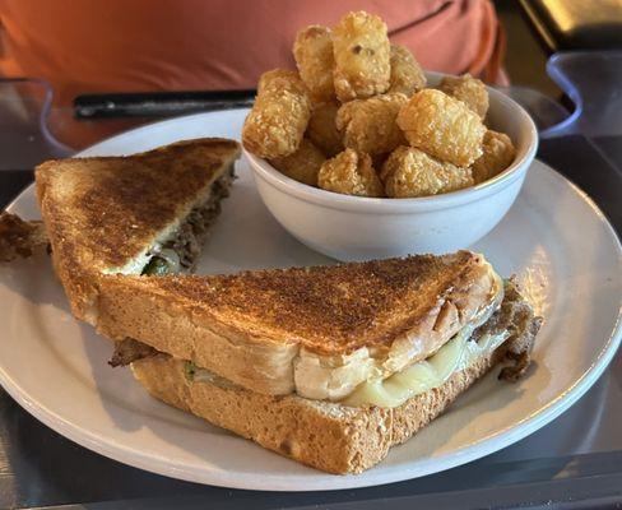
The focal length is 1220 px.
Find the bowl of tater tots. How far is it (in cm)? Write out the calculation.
Pixel: (383, 147)
Opposite edges: (250, 111), (520, 185)
Apparent size = √((520 - 250)² + (185 - 111)²) = 280 px
Real size ≈ 11.2 cm
Depth = focal length × real size / apparent size = 1220 × 11.2 / 280 = 48.8 cm
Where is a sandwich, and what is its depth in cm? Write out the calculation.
Pixel: (323, 347)
Opposite edges: (116, 355), (533, 339)
Apparent size = √((533 - 116)² + (355 - 339)²) = 417 px
Real size ≈ 14.8 cm
Depth = focal length × real size / apparent size = 1220 × 14.8 / 417 = 43.3 cm
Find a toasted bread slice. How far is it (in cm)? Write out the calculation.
Pixel: (330, 420)
Opposite edges: (151, 393), (521, 362)
Apparent size = √((521 - 151)² + (393 - 362)²) = 371 px
Real size ≈ 12.8 cm
Depth = focal length × real size / apparent size = 1220 × 12.8 / 371 = 42.1 cm
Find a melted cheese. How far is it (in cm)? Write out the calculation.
Pixel: (426, 371)
Opposite edges: (344, 404), (509, 333)
Apparent size = √((509 - 344)² + (404 - 333)²) = 180 px
Real size ≈ 6.2 cm
Depth = focal length × real size / apparent size = 1220 × 6.2 / 180 = 42.0 cm
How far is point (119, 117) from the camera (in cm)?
64.2
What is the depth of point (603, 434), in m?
0.439
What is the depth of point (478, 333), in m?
0.445
